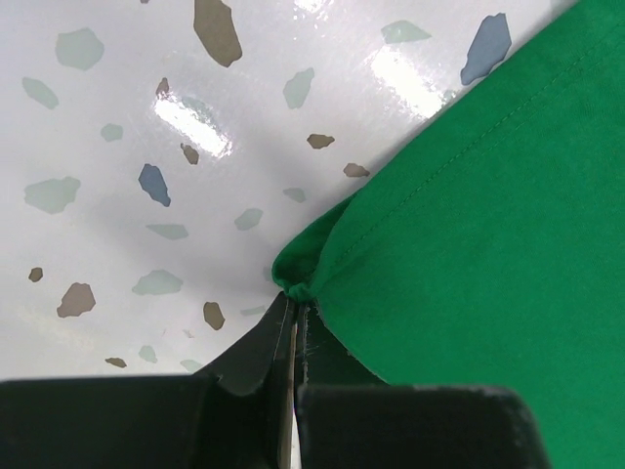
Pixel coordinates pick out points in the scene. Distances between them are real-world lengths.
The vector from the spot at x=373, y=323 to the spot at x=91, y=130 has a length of 12.7 centimetres.
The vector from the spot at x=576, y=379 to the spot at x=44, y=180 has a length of 24.0 centimetres.
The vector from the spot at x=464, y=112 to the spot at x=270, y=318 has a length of 9.3 centimetres.
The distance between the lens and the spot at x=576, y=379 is 17.7 centimetres.
